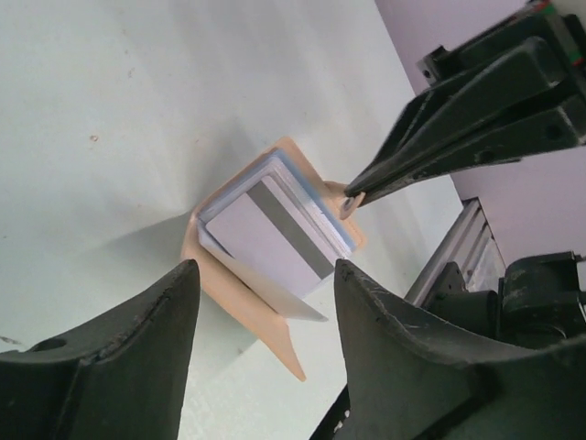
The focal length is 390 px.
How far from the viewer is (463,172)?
27.90 inches

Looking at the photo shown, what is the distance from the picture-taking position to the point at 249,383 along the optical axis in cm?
26.0

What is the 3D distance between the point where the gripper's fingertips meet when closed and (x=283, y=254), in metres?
0.124

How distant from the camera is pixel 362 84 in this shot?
0.498 meters

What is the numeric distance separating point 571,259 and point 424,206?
0.187 metres

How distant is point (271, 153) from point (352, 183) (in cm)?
5.6

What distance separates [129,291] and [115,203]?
5.1 centimetres

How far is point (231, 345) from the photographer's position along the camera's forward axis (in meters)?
0.256

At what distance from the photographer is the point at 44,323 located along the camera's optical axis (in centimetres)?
18.1

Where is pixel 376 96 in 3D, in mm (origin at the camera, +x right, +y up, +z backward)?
(109, 162, -523)

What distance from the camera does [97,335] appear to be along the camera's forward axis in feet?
0.251

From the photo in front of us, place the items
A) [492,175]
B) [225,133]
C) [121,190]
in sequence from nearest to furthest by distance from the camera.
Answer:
1. [121,190]
2. [225,133]
3. [492,175]

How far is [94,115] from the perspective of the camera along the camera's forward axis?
0.227m

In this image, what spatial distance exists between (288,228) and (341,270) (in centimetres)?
13.7

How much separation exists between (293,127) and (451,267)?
29.8 centimetres

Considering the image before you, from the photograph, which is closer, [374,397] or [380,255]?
[374,397]

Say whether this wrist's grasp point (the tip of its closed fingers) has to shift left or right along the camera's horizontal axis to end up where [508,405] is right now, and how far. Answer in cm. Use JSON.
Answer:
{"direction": "right", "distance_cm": 3.6}

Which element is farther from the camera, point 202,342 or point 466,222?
point 466,222

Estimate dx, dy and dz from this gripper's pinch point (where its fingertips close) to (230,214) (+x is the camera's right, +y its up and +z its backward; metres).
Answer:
(-0.031, 0.022, -0.105)

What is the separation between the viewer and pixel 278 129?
0.353 metres

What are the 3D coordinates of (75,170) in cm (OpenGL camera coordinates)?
(-12.1, 2.8, -21.1)

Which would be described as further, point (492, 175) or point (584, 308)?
point (492, 175)

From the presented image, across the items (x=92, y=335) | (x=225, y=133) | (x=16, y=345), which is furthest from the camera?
(x=225, y=133)

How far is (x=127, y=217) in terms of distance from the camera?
0.742 ft

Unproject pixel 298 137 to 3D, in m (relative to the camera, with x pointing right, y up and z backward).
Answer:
(0.005, 0.077, -0.371)

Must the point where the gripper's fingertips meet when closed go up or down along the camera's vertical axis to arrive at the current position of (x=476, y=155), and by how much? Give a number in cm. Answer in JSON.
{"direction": "up", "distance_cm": 5.2}
